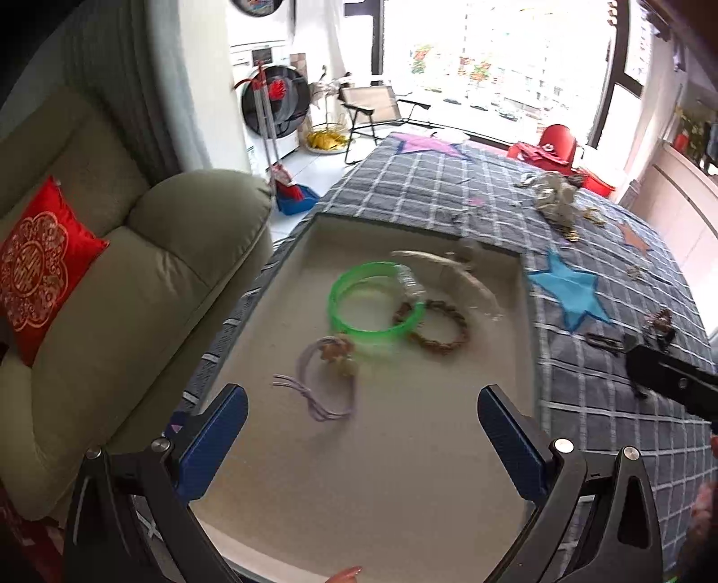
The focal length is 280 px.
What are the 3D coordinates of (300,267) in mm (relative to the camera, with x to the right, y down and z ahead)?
(-56, -36, 248)

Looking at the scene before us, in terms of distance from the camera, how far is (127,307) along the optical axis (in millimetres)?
346

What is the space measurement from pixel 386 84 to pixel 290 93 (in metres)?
0.62

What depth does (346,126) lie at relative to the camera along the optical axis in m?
1.75

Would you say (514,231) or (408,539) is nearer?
(408,539)

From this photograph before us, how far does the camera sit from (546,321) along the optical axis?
225mm

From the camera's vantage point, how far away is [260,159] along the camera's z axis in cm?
125.6

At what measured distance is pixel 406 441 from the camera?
0.16 meters

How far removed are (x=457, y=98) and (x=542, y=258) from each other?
80.14 inches

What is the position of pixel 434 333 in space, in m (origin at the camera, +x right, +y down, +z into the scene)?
(0.057, 0.021, 0.212)

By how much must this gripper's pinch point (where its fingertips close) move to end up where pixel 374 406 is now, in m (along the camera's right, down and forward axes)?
(0.008, 0.032, 0.048)

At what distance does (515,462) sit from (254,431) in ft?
0.52

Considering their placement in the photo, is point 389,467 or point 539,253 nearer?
point 389,467

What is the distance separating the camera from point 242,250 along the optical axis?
0.47 m

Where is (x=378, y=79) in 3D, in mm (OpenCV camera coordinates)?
(112, -1501, 1369)

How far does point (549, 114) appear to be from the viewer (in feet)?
4.38

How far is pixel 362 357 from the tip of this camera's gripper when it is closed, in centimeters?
7.0

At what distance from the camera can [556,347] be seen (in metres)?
0.21

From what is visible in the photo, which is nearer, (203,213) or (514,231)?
(514,231)

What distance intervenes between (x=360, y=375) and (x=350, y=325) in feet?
0.14

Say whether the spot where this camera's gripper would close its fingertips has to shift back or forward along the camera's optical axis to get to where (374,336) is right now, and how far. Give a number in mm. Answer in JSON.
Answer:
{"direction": "forward", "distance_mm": 67}

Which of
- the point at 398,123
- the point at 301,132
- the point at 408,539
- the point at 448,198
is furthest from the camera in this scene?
the point at 301,132

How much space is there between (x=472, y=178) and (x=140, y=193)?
3.152ft

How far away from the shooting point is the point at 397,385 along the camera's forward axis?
18.8 cm

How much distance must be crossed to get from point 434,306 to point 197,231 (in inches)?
16.89

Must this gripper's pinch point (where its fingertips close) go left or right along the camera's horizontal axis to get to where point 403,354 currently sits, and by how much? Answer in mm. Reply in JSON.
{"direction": "right", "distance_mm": 31}

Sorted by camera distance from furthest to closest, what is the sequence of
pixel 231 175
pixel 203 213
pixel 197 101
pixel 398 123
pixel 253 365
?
pixel 398 123
pixel 197 101
pixel 231 175
pixel 203 213
pixel 253 365
